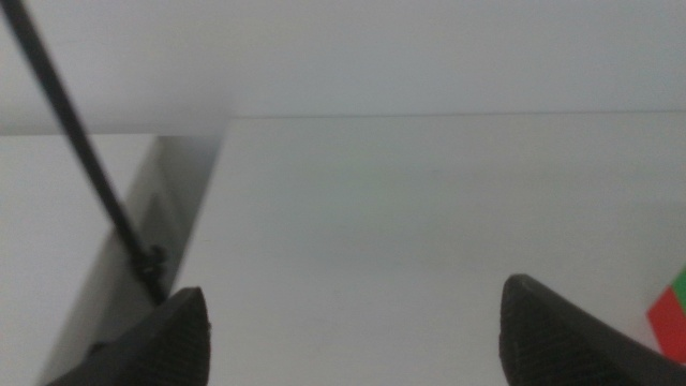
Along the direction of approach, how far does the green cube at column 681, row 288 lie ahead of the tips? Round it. In the gripper's forward direction, the gap from the tips to the green cube at column 681, row 288 measures 26 cm.
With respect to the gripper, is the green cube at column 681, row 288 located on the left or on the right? To bring the tool in line with the green cube at column 681, row 288, nudge it right.
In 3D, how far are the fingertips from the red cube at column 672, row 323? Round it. The red cube at column 672, row 323 sits 42 cm from the gripper's fingertips.
